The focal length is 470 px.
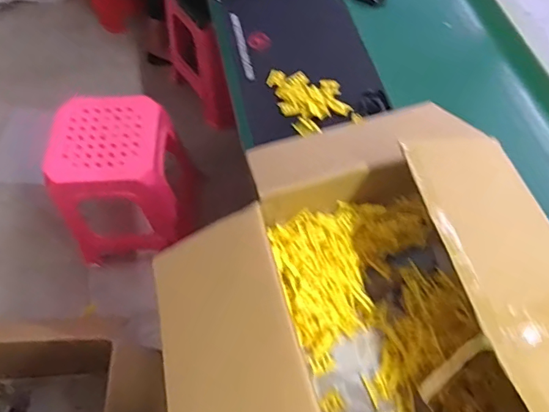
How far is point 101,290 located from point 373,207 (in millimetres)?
1371

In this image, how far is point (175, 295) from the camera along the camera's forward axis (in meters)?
0.62

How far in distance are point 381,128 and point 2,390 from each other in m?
1.41

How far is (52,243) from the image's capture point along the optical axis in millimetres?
1878

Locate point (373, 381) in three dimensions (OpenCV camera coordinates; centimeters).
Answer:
(13.5, 23.8, 64.0)

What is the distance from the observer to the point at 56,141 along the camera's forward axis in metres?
1.37

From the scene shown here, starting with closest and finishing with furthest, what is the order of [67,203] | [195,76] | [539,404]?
[539,404]
[67,203]
[195,76]

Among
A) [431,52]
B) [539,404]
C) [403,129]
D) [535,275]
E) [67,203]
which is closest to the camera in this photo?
[539,404]

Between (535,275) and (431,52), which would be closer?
(535,275)

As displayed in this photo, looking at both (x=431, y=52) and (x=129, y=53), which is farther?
(x=129, y=53)

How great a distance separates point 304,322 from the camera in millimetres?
663

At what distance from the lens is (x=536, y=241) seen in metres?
0.61

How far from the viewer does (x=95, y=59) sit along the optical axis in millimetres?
2169

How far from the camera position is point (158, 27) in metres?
1.99

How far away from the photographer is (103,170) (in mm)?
1298

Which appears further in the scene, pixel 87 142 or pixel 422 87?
pixel 87 142

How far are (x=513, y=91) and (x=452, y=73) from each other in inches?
5.80

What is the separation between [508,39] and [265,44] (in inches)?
23.34

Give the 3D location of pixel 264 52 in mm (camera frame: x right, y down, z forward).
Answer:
(-24, -371, 1114)

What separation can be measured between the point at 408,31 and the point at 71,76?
1.61 m

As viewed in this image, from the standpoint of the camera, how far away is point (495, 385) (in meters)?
0.61

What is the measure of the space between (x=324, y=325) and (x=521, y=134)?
2.495 feet

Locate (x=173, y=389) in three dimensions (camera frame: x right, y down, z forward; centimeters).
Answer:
(-12.3, 22.4, 58.4)
